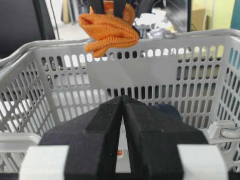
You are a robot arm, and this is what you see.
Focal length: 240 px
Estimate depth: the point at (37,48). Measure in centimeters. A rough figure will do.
44
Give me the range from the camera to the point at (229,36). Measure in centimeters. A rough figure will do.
46
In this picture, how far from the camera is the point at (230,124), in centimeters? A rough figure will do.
22
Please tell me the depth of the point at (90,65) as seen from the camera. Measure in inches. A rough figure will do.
19
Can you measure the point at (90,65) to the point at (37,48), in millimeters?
101
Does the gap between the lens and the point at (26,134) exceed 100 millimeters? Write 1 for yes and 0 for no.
1
